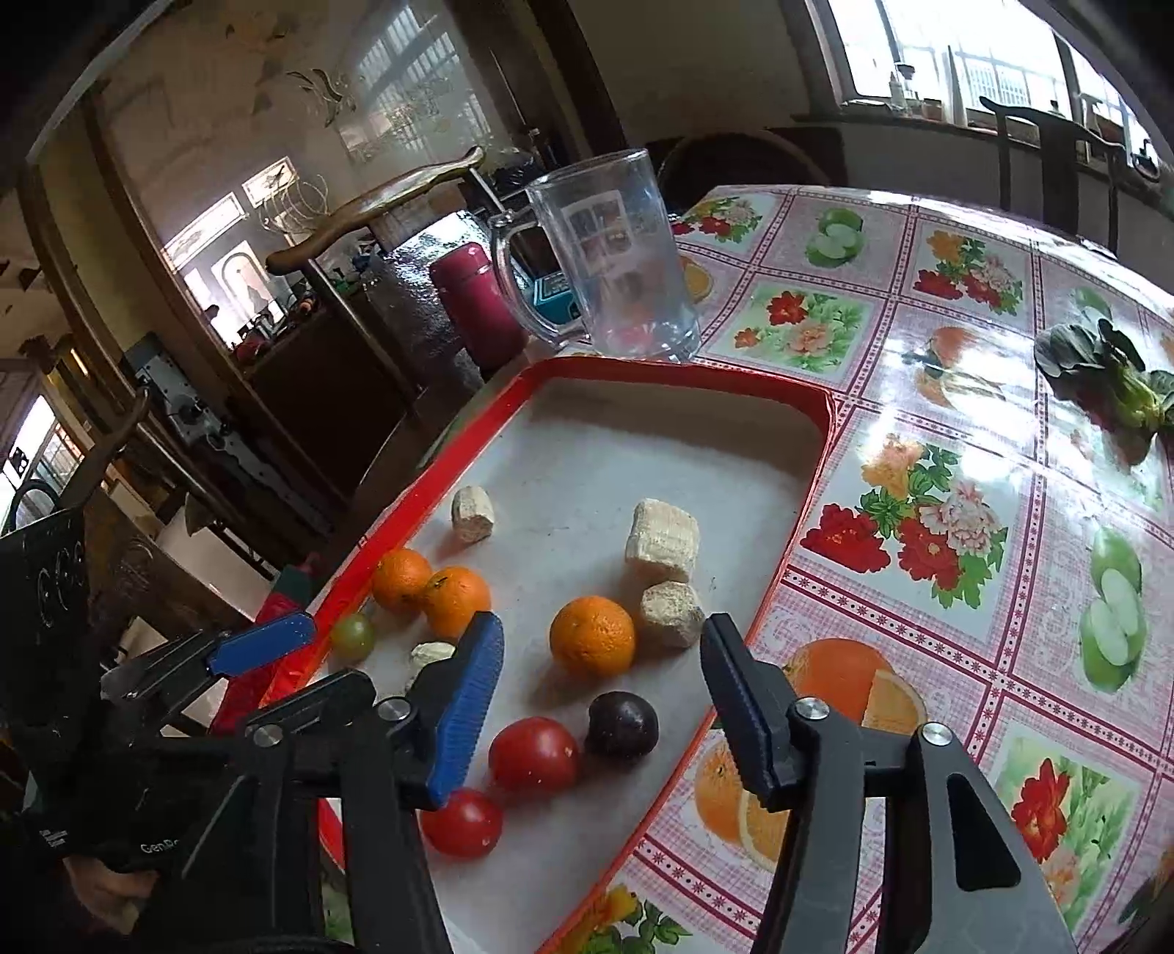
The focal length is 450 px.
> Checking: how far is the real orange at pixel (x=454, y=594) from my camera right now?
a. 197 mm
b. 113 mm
a
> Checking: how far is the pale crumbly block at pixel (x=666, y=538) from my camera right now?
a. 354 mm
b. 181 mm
b
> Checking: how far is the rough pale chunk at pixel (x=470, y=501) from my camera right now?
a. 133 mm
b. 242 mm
b
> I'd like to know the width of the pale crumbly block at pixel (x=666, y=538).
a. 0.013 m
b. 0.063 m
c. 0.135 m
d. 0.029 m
d
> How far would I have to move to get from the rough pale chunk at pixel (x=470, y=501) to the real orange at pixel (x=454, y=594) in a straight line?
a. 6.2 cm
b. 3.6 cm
a
